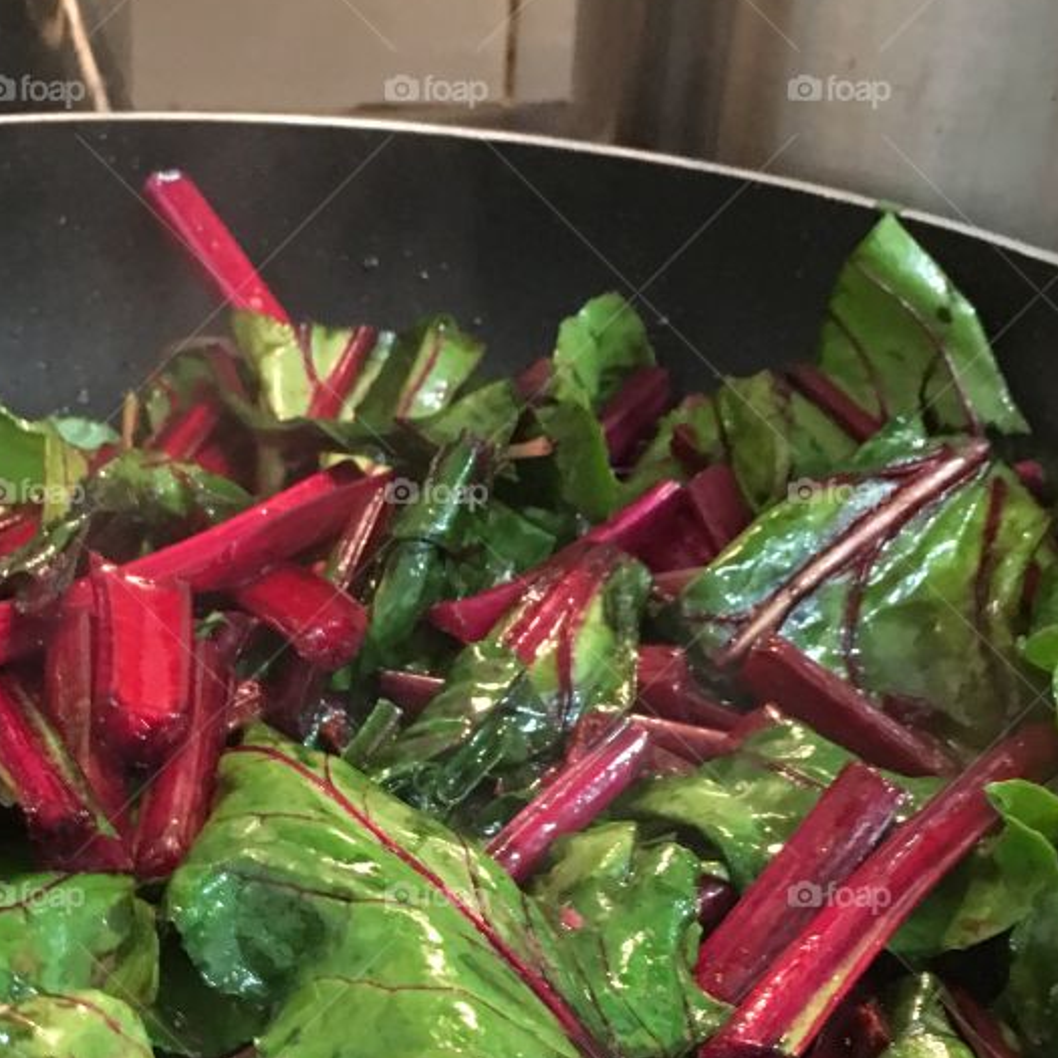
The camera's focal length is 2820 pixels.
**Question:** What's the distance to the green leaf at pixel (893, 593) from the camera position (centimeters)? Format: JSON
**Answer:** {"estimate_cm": 38.6}

